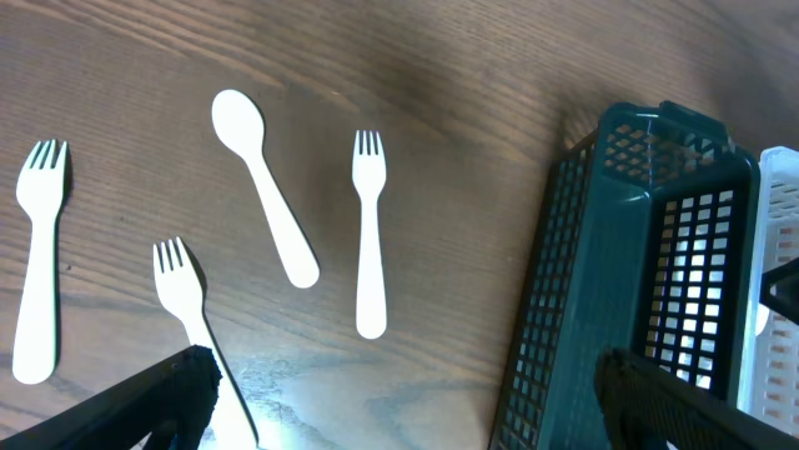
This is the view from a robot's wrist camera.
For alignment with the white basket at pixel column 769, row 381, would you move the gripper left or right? Right
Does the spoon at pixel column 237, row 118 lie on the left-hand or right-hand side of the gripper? Left
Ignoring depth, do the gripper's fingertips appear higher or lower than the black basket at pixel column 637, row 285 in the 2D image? Lower
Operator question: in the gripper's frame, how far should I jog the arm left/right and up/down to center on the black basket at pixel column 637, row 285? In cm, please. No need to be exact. 20 centimeters right, 13 centimeters down
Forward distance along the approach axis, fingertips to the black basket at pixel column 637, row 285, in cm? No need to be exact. 22 centimeters
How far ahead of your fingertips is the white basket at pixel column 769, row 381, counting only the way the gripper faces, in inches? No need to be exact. 7 inches
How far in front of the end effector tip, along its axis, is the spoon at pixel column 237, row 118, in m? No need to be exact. 0.24 meters
